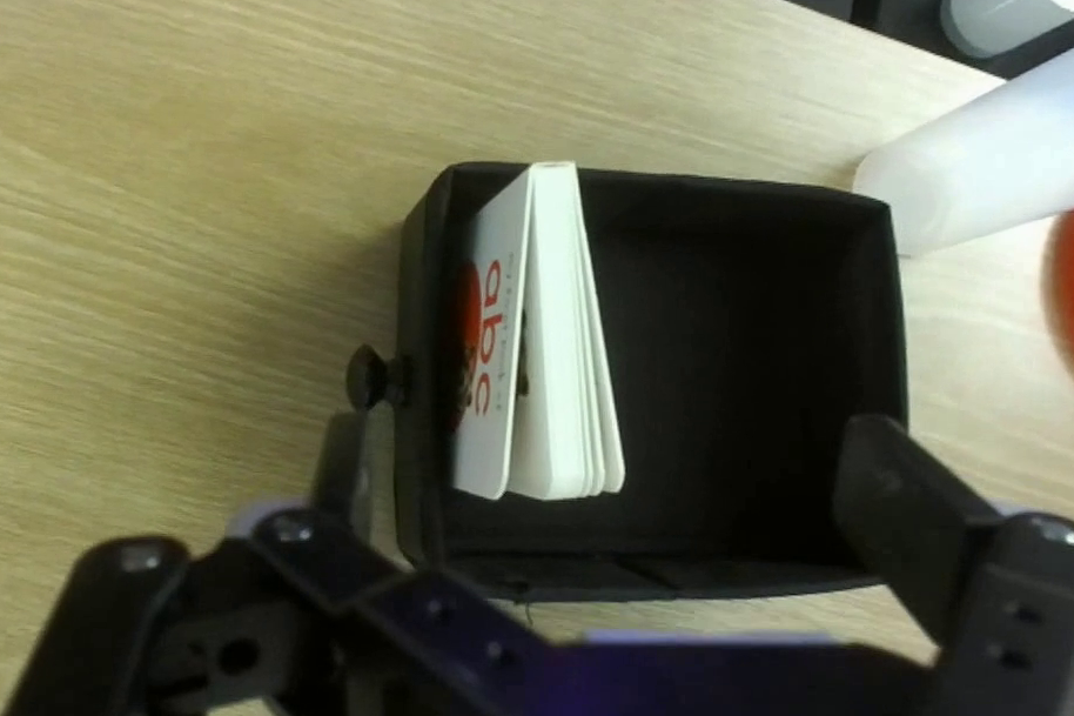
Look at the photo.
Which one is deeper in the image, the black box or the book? the black box
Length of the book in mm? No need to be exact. 87 mm
